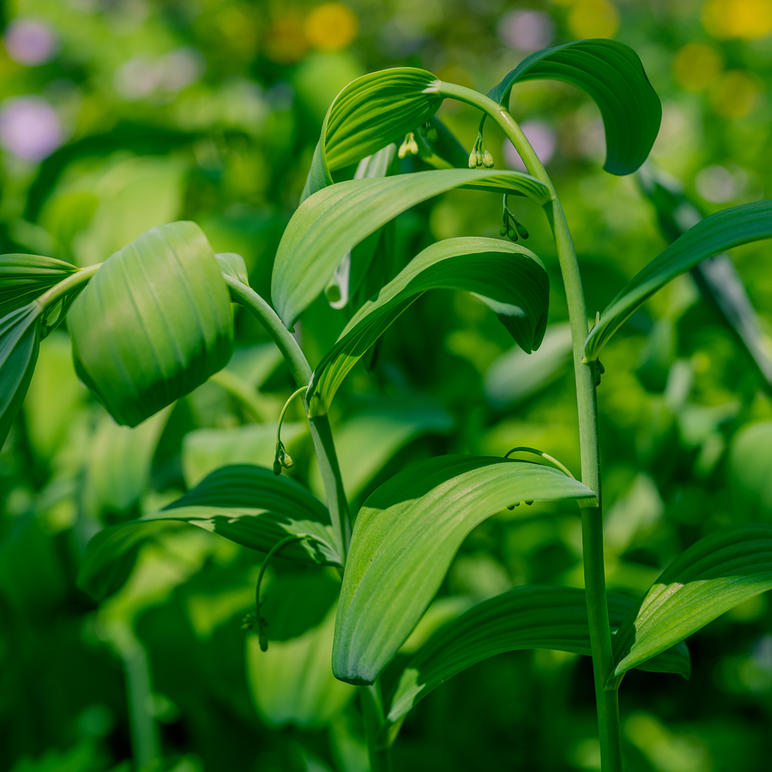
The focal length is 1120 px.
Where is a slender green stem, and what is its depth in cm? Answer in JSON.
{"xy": [317, 420], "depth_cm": 46.1}
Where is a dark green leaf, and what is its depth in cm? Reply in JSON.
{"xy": [358, 220], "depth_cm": 37.8}
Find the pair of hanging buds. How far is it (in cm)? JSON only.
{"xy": [511, 225], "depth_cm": 46.2}
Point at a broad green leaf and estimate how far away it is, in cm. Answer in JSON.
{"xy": [509, 634], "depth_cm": 47.3}
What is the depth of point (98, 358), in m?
0.378
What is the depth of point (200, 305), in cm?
38.1
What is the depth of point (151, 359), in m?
0.376
